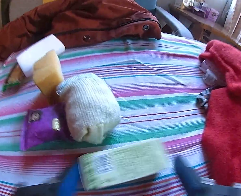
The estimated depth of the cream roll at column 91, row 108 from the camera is 106 mm.
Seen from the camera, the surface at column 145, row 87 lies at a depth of 180 mm.
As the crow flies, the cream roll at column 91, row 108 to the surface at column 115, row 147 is 51 mm.
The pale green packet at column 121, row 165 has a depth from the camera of 86 mm.
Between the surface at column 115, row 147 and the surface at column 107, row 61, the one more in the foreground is the surface at column 115, row 147.
